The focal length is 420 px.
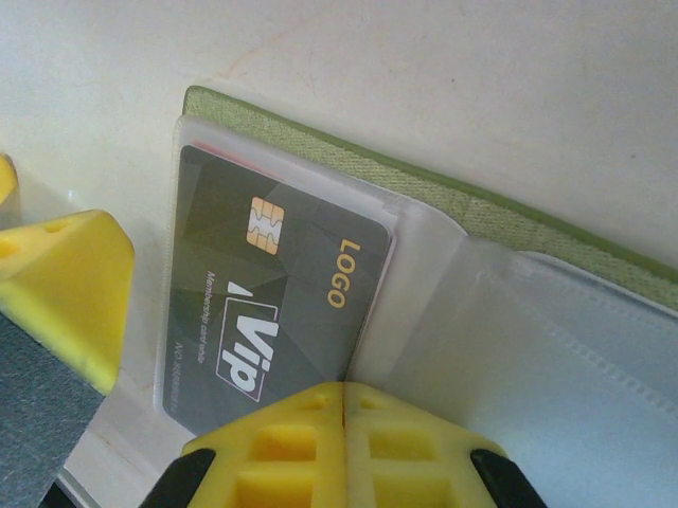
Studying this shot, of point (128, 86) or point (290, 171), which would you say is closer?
point (290, 171)

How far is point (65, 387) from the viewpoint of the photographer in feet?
0.268

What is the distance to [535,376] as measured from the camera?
0.248 ft

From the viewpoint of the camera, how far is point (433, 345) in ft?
0.284

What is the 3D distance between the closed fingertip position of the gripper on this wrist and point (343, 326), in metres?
0.017

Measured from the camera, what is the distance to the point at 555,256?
69 millimetres

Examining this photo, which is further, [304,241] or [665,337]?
[304,241]

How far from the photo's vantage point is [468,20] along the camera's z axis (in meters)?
0.068

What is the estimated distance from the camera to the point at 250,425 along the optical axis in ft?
0.235

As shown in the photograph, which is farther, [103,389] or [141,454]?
[141,454]

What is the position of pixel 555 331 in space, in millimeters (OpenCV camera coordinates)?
(38, 13, 72)

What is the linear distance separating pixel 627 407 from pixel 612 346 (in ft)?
0.036

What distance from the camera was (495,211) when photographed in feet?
0.234

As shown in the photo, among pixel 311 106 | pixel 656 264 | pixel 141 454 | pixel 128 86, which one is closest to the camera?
pixel 656 264

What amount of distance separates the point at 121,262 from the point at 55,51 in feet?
0.256

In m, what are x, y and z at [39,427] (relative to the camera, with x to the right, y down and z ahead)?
(-0.057, 0.033, 0.080)

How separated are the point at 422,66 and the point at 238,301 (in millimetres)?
71

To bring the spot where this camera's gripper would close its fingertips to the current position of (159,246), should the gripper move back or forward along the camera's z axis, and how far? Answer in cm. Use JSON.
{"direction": "forward", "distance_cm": 3.2}

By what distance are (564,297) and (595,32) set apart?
41 millimetres

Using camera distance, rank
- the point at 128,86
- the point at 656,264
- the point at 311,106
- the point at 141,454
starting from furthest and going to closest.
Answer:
the point at 141,454 → the point at 128,86 → the point at 311,106 → the point at 656,264

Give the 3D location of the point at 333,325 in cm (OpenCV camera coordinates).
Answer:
(-0.1, 1.6, 9.6)

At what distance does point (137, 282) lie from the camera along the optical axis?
138 mm

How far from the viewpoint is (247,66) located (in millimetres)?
92

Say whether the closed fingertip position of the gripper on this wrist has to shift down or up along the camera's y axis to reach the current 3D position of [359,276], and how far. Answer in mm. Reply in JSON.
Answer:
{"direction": "up", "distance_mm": 29}

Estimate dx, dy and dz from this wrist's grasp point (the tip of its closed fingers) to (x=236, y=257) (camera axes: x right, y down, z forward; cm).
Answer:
(-2.7, -3.3, 1.2)

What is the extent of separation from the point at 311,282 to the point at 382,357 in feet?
0.076

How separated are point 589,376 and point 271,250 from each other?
0.068m
